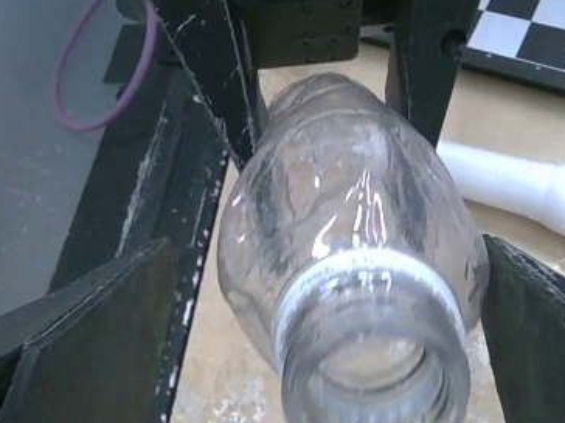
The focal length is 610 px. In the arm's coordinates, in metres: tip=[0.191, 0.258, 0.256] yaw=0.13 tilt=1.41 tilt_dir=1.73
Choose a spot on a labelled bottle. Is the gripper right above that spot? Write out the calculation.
Labelled bottle: at (354, 254)
Going straight down, the gripper lands at: (321, 251)
Error right in the image ≈ 0.015 m
Error up in the image ≈ -0.020 m
Image right, in the arm's axes = (cos(yaw), sin(yaw)) = (cos(0.13), sin(0.13)) = (0.992, 0.130)
Image up, in the arm's axes = (-sin(yaw), cos(yaw)) = (-0.130, 0.992)
Move = error right · image right + error up · image up = 0.015 · (0.992, 0.130) + (-0.020) · (-0.130, 0.992) = (0.017, -0.018) m
Goal = tip + move = (0.191, 0.258) + (0.017, -0.018) = (0.208, 0.240) m
Length of the move = √(0.017² + (-0.018)²) = 0.025 m
Lined up (within 0.02 m)? 0.025 ≥ 0.02, so no
